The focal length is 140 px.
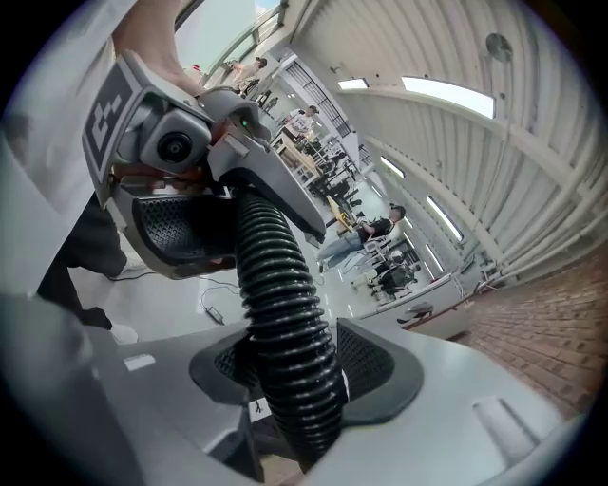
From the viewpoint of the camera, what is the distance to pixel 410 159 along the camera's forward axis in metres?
2.80

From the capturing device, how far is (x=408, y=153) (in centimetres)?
273.9

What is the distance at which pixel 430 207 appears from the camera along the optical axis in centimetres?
336.3

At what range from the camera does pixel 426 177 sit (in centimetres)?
246.6

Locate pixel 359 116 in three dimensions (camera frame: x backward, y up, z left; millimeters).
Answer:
(-3483, 4124, -1788)

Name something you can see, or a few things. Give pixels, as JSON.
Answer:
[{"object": "hose", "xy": [280, 295]}]

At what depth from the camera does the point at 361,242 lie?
82.44 inches

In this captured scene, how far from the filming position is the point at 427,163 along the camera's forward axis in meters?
2.29

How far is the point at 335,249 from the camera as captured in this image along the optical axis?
2246 millimetres

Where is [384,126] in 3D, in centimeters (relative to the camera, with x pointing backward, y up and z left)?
(-279.0, 307.8, -208.7)

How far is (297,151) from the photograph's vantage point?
98.05 inches
